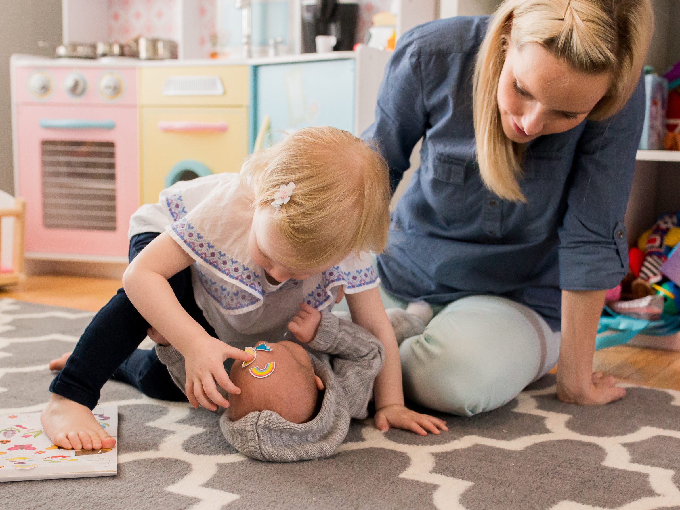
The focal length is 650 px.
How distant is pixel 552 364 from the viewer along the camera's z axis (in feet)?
3.91

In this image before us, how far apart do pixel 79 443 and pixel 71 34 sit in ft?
7.36

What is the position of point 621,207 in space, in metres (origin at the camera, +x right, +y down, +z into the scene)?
(0.45, -0.08, 1.03)

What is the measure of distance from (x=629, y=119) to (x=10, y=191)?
250 centimetres

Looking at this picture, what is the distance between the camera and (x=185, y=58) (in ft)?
8.06

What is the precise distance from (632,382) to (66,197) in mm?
1926

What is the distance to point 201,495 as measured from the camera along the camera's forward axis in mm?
707

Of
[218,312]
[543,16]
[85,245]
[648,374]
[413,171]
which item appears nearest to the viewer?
[543,16]

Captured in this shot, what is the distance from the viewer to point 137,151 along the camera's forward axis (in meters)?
2.23

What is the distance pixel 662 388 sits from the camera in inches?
47.6

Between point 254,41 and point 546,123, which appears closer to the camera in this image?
point 546,123

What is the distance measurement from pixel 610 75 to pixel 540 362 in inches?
19.8

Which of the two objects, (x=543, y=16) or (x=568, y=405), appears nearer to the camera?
(x=543, y=16)

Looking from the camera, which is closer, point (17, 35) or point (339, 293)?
point (339, 293)

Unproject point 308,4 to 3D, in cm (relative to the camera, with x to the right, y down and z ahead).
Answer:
(-11, -87, 224)

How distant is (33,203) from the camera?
2315mm

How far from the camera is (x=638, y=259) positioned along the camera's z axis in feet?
5.43

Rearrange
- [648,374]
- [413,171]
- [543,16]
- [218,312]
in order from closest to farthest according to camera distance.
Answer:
[543,16]
[218,312]
[648,374]
[413,171]

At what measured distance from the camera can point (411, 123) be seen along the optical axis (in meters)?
1.12

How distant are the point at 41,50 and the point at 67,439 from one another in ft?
7.92

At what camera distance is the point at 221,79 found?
211 centimetres

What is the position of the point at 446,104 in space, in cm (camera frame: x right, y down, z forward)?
(18, -25, 107)

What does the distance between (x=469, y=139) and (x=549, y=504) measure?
0.58 m
